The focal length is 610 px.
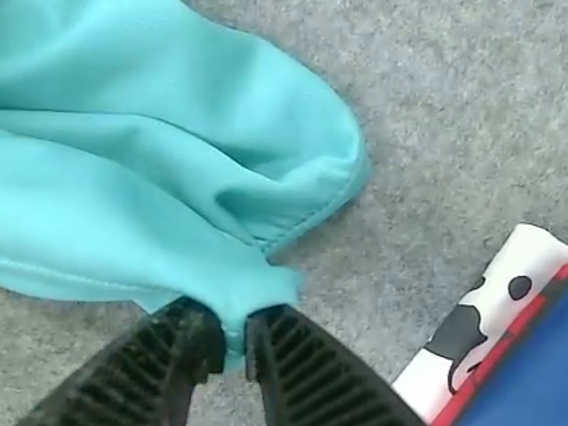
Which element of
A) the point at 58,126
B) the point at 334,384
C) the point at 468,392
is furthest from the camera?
the point at 468,392

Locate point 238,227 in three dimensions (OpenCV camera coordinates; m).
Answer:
(-0.014, 0.005, 0.194)

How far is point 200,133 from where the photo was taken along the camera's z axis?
19.3cm

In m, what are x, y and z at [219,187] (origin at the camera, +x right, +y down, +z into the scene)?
(-0.020, -0.008, 0.187)

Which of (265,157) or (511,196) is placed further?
(511,196)

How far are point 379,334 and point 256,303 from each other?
0.112 meters

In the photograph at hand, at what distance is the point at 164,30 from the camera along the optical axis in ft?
0.604

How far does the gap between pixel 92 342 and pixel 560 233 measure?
7.04 inches

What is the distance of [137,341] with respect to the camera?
4.34 inches

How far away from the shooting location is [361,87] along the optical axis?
8.54 inches

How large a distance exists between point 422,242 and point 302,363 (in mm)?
132

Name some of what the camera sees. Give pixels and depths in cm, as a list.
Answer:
- teal shirt (84, 137): 18.5 cm
- black-and-white patterned shirt (475, 326): 22.1 cm

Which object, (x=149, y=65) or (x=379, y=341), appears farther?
(x=379, y=341)

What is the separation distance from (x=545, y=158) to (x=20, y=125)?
18.2cm

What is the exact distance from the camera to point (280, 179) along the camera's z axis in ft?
0.642

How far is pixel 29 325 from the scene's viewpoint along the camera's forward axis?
0.706 feet

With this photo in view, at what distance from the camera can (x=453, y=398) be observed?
8.68 inches

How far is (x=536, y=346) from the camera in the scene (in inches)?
7.57
